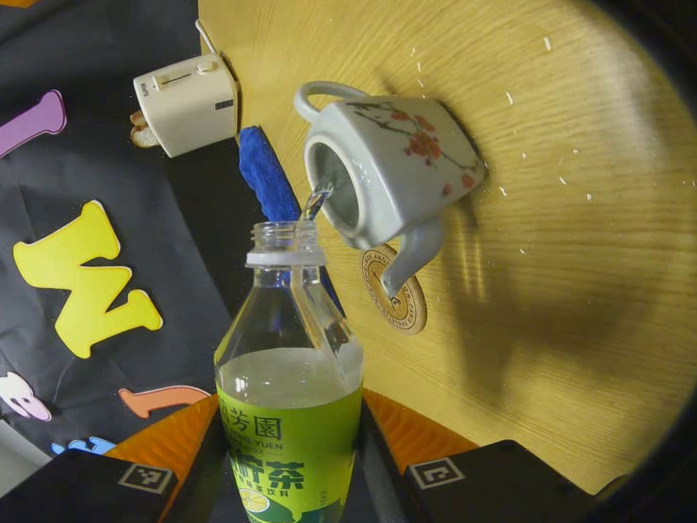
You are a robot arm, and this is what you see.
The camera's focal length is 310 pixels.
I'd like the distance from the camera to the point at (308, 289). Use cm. roughly 9.8 cm
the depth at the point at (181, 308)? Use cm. roughly 52.9 cm
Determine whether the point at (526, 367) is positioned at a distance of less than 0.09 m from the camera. no
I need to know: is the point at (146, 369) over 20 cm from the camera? yes
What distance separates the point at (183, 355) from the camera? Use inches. roughly 21.4 in
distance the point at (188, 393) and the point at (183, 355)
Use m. roughly 0.126 m
